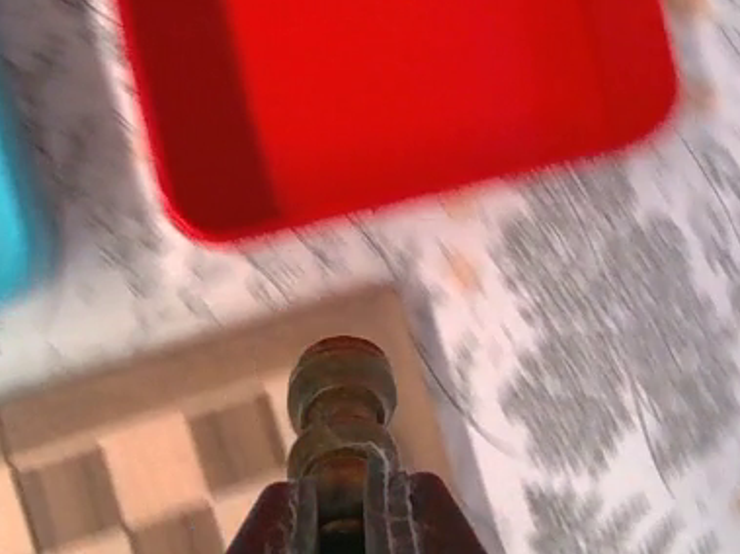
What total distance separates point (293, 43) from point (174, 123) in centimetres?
5.5

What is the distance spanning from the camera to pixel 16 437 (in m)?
0.277

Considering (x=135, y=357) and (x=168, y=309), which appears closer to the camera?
(x=135, y=357)

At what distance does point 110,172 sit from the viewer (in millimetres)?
306

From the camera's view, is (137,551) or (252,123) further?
(252,123)

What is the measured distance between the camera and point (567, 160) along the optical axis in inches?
11.49

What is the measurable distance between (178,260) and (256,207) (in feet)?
0.116

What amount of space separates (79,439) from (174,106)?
124 mm

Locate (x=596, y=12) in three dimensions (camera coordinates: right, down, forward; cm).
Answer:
(9.0, -10.6, 33.1)

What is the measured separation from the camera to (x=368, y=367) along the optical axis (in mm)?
125

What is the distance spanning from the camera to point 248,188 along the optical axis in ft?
1.030

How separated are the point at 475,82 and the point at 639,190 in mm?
84

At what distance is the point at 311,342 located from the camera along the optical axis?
299 millimetres

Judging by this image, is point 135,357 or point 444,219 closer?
point 135,357

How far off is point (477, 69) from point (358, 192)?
7.0 cm

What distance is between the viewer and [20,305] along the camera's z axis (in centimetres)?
30.0

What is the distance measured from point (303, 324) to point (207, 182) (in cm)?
6.5

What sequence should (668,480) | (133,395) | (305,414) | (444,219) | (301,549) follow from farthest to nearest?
(668,480) → (444,219) → (133,395) → (305,414) → (301,549)

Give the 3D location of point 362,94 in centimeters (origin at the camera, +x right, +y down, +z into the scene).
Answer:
(-0.3, -7.1, 32.3)

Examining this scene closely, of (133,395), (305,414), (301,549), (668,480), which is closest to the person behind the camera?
(301,549)

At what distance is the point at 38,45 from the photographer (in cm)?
29.9

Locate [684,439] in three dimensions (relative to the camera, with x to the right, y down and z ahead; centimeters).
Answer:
(13.1, 6.8, 35.9)

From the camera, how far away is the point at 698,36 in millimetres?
357
